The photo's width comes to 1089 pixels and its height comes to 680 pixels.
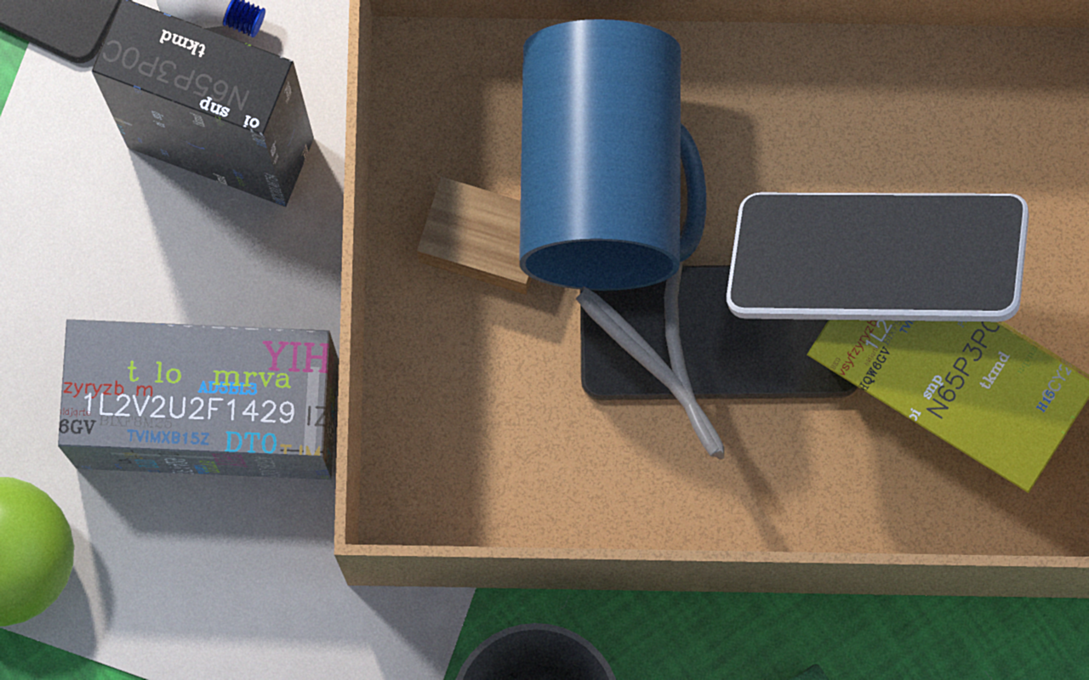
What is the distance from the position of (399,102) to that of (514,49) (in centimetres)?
6.5

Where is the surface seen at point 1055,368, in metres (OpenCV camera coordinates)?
(0.246, 0.014, 1.918)

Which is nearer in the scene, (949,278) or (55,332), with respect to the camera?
(949,278)

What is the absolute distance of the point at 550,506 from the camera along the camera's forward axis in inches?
78.87

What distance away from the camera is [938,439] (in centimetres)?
200.8

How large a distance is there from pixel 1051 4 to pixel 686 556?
0.353m

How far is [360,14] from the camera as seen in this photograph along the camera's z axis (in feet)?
6.367

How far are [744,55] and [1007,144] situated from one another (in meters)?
0.142

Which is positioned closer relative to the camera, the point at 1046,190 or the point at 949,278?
the point at 949,278

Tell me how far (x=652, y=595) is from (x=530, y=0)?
0.307 meters

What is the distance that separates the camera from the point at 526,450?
2009 mm

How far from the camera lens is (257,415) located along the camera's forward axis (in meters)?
1.939

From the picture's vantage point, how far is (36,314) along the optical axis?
2.026 m

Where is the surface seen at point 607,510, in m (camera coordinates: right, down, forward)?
(0.032, 0.086, 2.003)

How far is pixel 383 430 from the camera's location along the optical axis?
2.011 metres

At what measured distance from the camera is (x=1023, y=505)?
2.002 m
